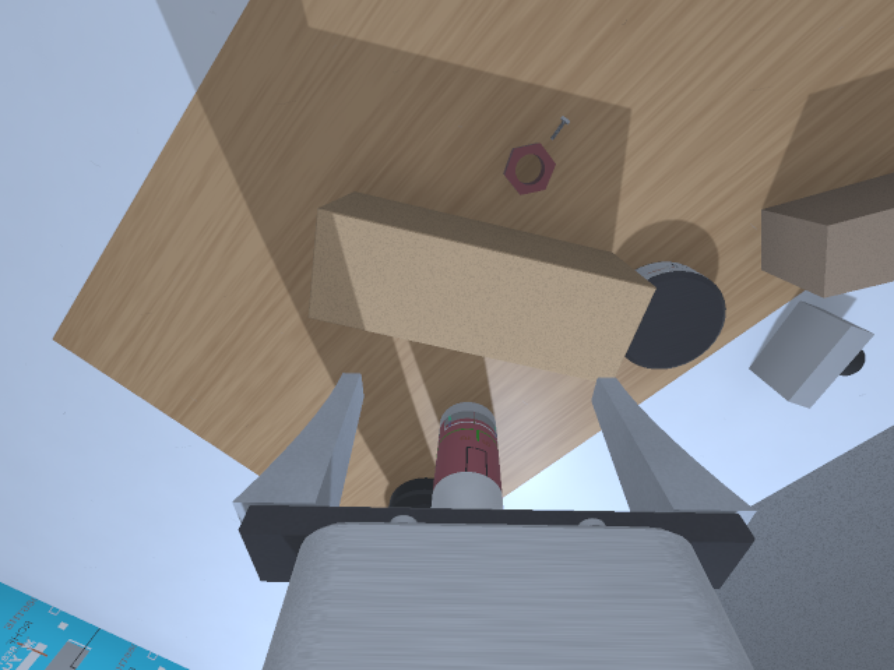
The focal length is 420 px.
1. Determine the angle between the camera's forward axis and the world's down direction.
approx. 25 deg
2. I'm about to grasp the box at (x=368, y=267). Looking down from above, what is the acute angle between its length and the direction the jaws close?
approx. 12 deg
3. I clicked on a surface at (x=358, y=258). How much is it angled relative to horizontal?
approx. 0 deg
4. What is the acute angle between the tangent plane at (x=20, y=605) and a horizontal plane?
approx. 90 deg
